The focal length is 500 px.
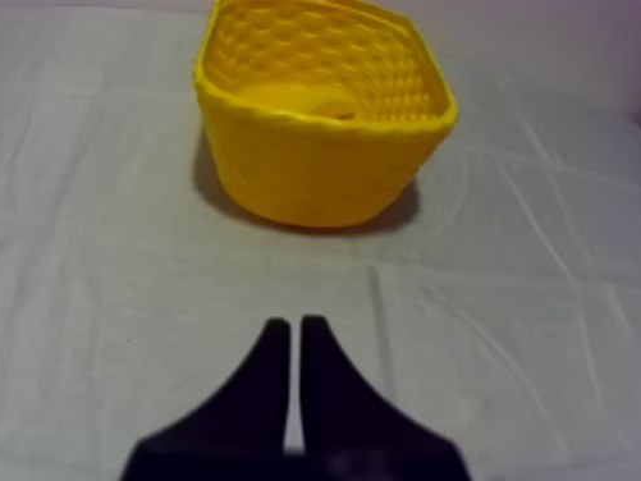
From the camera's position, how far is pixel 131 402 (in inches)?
9.83

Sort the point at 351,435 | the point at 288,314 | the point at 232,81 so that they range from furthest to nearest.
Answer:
the point at 232,81 > the point at 288,314 > the point at 351,435

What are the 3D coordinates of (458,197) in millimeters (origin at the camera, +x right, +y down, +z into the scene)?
(124, -39, 436)

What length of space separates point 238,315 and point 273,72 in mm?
271

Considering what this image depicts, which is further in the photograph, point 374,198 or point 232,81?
point 232,81

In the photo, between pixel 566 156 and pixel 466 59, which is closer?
pixel 566 156

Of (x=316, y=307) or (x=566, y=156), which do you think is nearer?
(x=316, y=307)

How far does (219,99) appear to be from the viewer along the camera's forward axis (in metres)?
0.275

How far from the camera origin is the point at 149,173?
369mm

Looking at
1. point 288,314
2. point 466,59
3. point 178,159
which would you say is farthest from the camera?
point 466,59

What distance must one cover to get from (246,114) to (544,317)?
0.890 feet

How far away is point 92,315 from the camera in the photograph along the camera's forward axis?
27.8cm

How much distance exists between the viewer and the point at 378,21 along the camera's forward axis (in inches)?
17.04

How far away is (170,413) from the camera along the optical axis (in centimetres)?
25.1

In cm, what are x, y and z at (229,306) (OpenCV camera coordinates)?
(-5.7, 4.1, 30.8)

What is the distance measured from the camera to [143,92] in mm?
437

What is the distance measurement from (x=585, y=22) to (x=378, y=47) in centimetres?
40.3

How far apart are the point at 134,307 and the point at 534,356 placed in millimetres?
278

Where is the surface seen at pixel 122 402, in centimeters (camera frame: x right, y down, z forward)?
(-10.9, 8.9, 24.8)

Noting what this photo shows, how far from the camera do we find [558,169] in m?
0.521

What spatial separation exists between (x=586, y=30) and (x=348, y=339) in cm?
62.0

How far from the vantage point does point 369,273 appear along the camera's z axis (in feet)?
1.158

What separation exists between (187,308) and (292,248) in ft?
0.293
